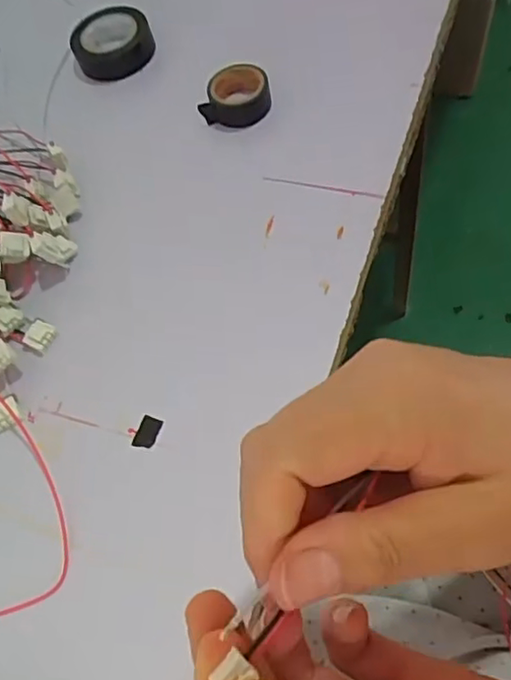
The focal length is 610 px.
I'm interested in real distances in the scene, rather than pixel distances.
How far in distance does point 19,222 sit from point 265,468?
281mm

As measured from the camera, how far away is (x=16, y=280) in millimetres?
393

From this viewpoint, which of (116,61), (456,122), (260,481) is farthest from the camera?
(456,122)

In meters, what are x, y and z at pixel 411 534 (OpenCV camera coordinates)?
(0.042, 0.052, 0.161)

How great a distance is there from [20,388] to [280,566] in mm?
246

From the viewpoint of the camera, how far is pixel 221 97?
439 millimetres

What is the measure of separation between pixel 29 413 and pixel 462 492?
0.26 m

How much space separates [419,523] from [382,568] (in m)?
0.02

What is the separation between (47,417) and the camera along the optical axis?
345 millimetres

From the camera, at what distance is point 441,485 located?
17.2cm

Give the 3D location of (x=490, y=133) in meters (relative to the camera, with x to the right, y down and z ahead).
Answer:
(0.591, -0.518, 1.538)

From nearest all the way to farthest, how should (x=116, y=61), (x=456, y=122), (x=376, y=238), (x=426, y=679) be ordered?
(x=426, y=679) < (x=376, y=238) < (x=116, y=61) < (x=456, y=122)

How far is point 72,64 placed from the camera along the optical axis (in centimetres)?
48.1

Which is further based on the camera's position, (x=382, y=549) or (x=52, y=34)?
(x=52, y=34)

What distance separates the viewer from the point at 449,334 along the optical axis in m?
1.23

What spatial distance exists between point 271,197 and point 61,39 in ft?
0.76

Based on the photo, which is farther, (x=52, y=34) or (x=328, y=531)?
(x=52, y=34)

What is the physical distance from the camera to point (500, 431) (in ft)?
0.55

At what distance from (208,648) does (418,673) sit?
90mm

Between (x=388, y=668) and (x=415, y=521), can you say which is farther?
(x=388, y=668)

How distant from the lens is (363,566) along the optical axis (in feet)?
0.52

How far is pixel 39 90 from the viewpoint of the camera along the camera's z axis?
48.8 centimetres

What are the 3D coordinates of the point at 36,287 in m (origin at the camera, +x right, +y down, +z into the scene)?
(-0.138, -0.033, 0.389)
